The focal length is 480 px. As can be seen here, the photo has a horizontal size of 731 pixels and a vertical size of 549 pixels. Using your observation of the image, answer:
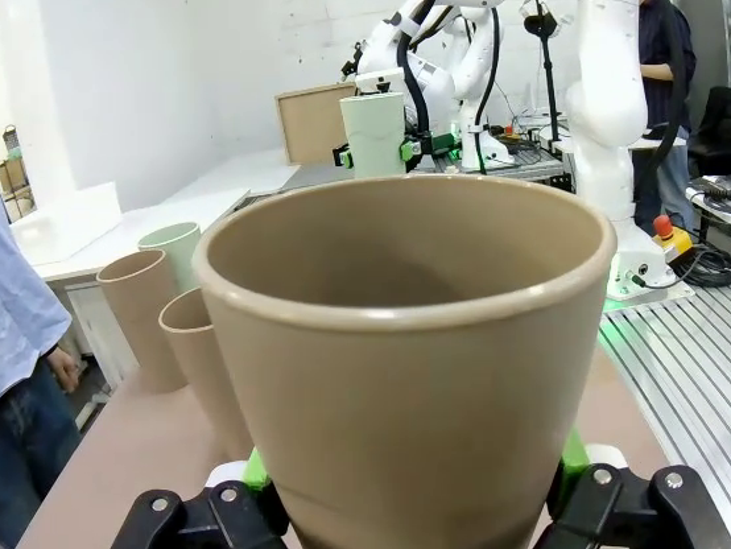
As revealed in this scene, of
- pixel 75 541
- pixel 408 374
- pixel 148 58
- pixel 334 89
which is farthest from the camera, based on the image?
pixel 148 58

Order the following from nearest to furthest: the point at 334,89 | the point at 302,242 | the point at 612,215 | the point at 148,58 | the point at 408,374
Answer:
the point at 408,374
the point at 302,242
the point at 612,215
the point at 334,89
the point at 148,58

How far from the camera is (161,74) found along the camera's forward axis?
251.0cm

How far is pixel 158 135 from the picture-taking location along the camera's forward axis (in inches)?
96.38

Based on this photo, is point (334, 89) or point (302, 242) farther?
point (334, 89)

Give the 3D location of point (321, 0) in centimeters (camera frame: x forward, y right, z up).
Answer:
(302.9, -31.7, 195.0)

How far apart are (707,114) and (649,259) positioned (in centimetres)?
224.5

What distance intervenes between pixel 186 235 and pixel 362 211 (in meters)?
0.517

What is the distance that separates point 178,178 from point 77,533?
258.6 centimetres

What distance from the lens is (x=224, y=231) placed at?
9.4 cm

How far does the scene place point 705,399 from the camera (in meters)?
0.543

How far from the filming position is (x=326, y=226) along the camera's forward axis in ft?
0.382

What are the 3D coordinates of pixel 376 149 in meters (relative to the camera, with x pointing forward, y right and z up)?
(0.610, 0.015, 0.162)

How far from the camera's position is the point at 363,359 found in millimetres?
61

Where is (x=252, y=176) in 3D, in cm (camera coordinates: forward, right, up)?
(219.6, -53.4, 46.4)

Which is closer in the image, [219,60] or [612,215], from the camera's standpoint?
[612,215]

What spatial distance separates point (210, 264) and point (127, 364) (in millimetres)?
2263

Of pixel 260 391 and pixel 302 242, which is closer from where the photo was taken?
pixel 260 391

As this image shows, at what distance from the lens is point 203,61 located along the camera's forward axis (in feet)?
10.295

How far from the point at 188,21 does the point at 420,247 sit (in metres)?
3.551

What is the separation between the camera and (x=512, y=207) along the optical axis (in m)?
0.108

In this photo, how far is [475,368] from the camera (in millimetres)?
61
